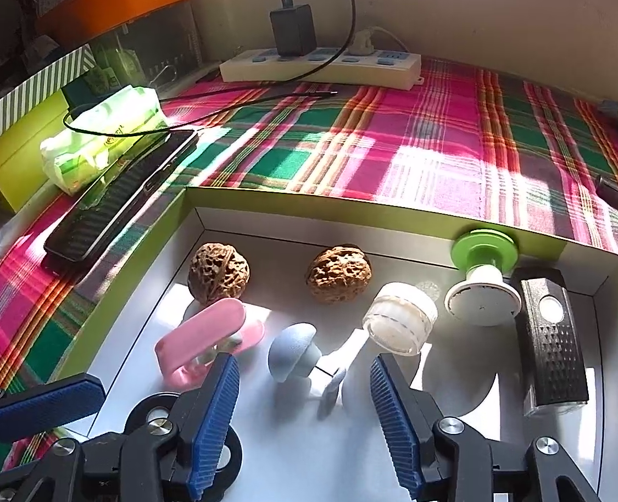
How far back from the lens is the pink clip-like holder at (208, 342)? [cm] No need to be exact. approx. 13 centimeters
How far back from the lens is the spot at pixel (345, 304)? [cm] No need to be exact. approx. 16 centimeters
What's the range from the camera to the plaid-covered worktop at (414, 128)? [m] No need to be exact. approx. 0.26 meters
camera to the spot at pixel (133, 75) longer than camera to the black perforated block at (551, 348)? yep
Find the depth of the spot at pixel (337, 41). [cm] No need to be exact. approx. 44 centimeters
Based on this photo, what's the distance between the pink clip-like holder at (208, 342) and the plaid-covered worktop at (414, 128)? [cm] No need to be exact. approx. 23 centimeters
